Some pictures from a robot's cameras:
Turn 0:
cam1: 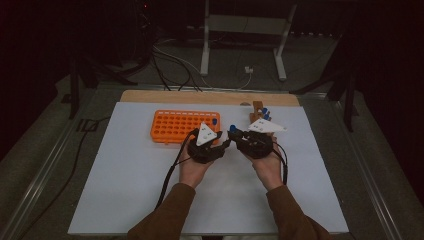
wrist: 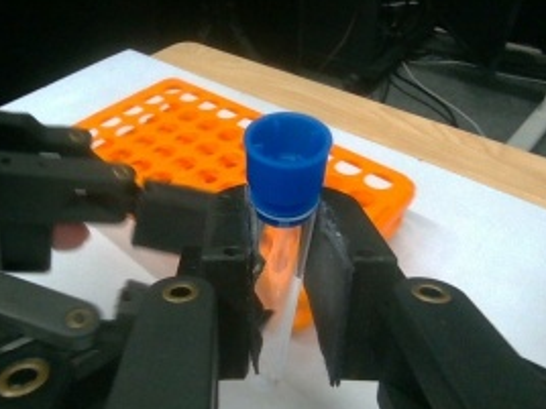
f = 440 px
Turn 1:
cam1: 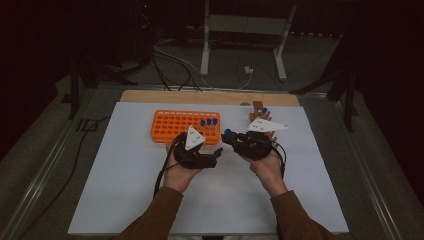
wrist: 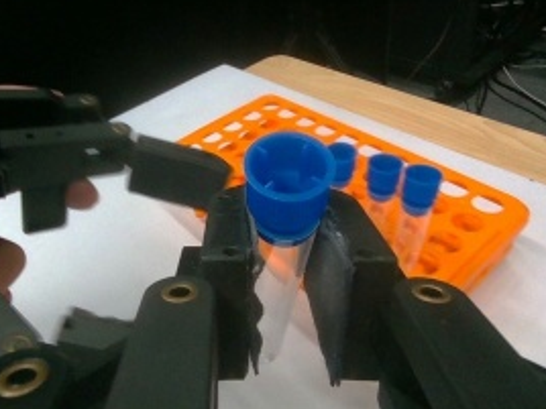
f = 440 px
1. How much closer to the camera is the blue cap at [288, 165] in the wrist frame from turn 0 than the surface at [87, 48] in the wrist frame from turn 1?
95.6 cm.
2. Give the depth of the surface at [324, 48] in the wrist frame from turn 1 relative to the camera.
155.3 cm.
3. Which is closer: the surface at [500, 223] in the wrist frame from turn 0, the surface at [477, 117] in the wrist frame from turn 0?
The surface at [500, 223] in the wrist frame from turn 0.
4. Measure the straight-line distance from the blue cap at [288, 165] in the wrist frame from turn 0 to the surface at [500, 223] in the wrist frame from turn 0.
30.5 cm.
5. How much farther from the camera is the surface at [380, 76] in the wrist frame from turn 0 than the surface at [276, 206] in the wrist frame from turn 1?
166.4 cm.
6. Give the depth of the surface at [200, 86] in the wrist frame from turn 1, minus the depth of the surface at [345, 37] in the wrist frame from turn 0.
-95.8 cm.
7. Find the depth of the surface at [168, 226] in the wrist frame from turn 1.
36.7 cm.
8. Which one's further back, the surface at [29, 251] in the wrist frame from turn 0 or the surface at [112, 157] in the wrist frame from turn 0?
The surface at [112, 157] in the wrist frame from turn 0.
